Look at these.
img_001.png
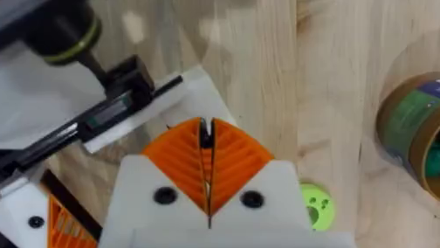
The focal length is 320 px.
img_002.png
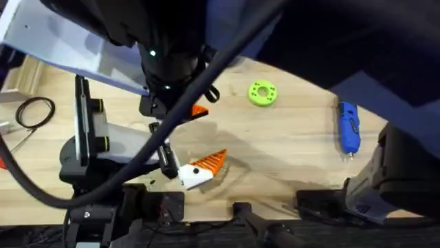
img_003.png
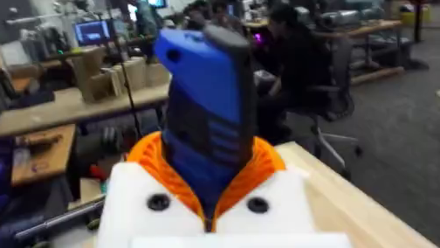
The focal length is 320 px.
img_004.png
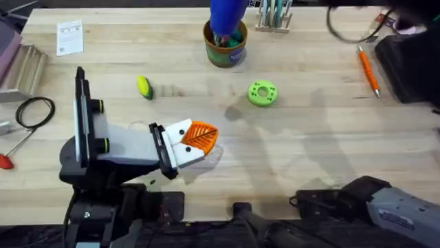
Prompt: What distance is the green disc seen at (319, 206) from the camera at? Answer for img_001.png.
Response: 45.6 centimetres.

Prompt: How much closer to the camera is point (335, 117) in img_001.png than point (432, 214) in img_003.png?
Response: 161.9 centimetres.

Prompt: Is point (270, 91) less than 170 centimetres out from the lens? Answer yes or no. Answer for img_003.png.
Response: No.

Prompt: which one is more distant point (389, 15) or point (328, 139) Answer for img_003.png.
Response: Point (389, 15).

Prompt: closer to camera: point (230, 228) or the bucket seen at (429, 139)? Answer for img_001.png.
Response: Point (230, 228).

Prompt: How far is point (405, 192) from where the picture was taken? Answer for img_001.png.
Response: 50.0 centimetres.

